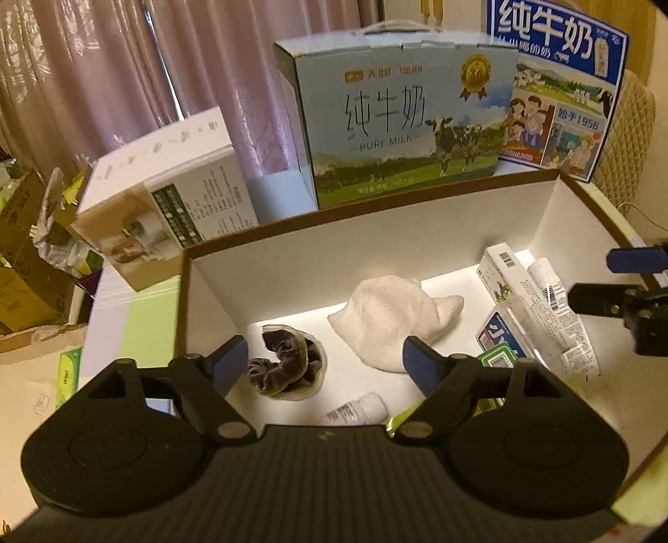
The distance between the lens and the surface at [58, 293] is 0.717 m.
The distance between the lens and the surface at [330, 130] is 0.288 m.
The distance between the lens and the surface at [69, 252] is 0.671 m.
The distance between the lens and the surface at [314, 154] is 0.304 m.
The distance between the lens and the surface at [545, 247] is 0.282 m.
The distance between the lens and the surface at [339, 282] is 0.274 m.
